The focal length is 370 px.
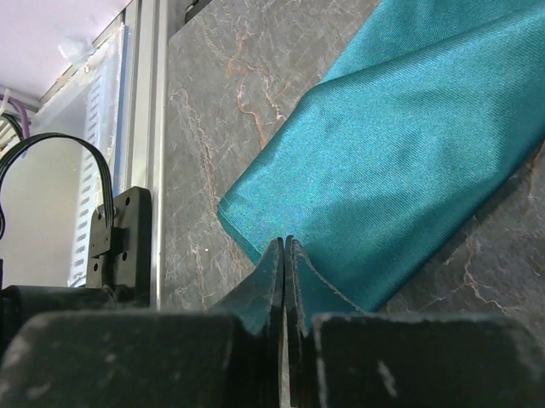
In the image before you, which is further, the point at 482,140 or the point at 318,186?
the point at 318,186

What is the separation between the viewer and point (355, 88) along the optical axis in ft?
0.48

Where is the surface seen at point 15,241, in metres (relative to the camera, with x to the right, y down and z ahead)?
(-0.293, 0.043, 0.432)

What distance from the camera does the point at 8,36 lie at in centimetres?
40.4

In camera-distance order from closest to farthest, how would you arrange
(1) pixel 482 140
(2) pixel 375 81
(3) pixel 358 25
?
1. (1) pixel 482 140
2. (2) pixel 375 81
3. (3) pixel 358 25

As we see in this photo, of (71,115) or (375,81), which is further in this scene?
(71,115)

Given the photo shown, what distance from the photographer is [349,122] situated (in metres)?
0.15

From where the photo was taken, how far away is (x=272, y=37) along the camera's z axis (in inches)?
8.61

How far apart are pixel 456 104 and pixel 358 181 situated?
0.141ft

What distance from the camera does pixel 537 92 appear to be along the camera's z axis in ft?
0.36

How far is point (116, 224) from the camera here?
0.889 feet

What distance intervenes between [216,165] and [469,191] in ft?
0.48

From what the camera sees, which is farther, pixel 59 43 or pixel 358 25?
pixel 59 43

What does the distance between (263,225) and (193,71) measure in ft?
0.51

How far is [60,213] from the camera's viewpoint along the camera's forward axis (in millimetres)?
366

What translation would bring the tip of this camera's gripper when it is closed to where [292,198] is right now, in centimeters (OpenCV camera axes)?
(0.3, -2.0, 0.8)

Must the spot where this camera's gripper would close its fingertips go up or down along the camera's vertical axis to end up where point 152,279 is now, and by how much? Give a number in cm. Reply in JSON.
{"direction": "down", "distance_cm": 3.2}

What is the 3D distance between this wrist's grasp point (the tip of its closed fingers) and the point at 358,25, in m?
0.11

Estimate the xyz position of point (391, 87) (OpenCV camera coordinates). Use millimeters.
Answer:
(45, -44, 136)

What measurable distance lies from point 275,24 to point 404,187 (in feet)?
0.47

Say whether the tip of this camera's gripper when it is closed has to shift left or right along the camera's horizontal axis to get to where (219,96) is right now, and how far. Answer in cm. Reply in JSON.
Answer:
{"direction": "left", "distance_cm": 4.0}

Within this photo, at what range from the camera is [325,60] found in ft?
0.61

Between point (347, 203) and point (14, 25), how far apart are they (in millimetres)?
430

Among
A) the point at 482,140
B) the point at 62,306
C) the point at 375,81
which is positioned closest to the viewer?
the point at 482,140

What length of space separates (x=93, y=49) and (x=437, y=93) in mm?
395

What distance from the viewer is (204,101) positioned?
0.25 metres

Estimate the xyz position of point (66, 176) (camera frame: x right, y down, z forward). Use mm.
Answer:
(-203, -27, 373)
